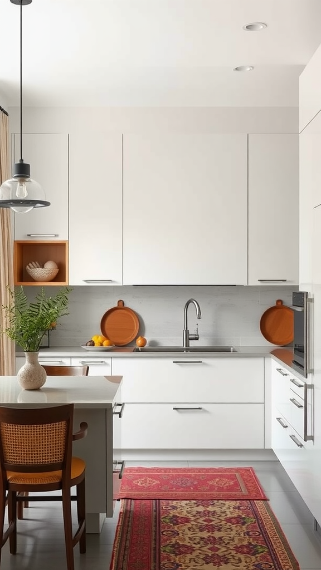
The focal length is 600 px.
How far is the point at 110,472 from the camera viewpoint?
3.13 meters

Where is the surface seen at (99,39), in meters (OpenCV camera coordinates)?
(-0.37, -1.47, 3.61)

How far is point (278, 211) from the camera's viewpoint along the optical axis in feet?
16.0

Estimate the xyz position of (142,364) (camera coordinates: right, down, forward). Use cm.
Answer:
(-14, 62, 470)

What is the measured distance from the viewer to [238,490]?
4.08 metres

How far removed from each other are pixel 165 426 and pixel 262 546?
1.61 metres

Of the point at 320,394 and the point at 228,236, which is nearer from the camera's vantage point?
the point at 320,394

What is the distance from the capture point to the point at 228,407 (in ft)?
15.4

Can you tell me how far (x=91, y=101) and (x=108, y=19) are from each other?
1.50 m

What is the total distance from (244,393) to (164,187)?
1.76m

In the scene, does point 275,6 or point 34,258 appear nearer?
point 275,6

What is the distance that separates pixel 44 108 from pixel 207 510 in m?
3.33

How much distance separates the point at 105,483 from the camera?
3146mm

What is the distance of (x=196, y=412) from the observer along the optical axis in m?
4.70

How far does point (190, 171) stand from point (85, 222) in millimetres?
950

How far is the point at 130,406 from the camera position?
4.68 metres

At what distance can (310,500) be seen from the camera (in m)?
3.36

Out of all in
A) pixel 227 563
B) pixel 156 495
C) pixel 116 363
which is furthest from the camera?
pixel 116 363

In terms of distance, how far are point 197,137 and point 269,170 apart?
65 cm

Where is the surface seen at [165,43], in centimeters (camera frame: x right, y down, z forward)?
(3, -147, 367)

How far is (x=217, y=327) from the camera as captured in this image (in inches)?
209

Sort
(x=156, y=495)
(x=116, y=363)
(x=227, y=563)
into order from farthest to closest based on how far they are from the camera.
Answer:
(x=116, y=363) > (x=156, y=495) > (x=227, y=563)
